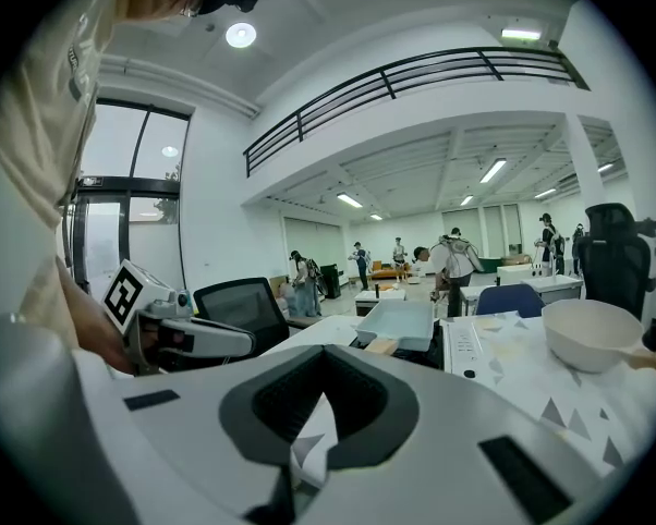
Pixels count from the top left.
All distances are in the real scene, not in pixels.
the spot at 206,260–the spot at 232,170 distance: 195 centimetres
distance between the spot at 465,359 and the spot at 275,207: 421 centimetres
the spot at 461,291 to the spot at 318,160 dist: 240 centimetres
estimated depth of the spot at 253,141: 303 centimetres
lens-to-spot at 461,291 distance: 154 centimetres
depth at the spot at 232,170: 290 centimetres
